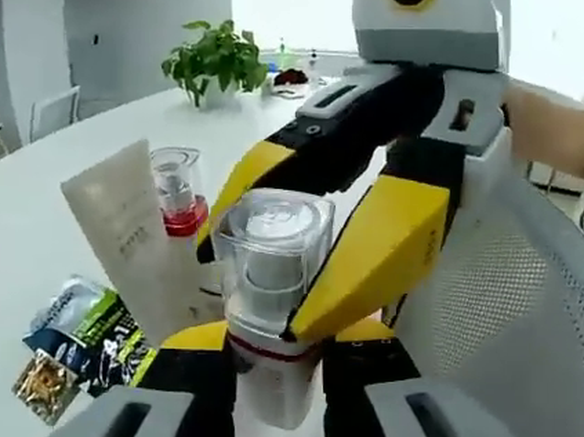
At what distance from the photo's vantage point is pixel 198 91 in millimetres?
926

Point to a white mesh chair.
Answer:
[525, 321]

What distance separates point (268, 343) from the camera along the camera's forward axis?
76 mm

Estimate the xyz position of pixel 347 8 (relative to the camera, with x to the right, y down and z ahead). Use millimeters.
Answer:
(481, -1653, 1872)

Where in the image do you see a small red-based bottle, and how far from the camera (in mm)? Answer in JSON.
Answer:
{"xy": [178, 189], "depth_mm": 178}

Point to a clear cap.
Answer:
[271,266]

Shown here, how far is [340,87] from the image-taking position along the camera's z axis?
0.429 feet

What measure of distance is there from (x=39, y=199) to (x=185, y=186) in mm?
505

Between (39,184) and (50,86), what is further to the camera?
(50,86)

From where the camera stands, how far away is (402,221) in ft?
0.21

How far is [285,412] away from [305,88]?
4.603 feet

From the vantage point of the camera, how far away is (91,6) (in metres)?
2.04

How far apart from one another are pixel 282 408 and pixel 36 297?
0.34m

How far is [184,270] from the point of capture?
0.19 m

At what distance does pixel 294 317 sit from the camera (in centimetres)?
6.4

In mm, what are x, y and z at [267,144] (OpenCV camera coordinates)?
(-9, -28, 109)

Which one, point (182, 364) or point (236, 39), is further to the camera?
point (236, 39)

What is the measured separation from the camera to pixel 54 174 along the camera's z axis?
51.9cm

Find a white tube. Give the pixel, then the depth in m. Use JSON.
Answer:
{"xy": [133, 237], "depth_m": 0.141}

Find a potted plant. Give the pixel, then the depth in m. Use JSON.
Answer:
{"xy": [220, 59], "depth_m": 0.848}

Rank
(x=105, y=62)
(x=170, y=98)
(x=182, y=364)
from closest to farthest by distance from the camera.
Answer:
1. (x=182, y=364)
2. (x=170, y=98)
3. (x=105, y=62)

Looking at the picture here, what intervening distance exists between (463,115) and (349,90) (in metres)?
0.06
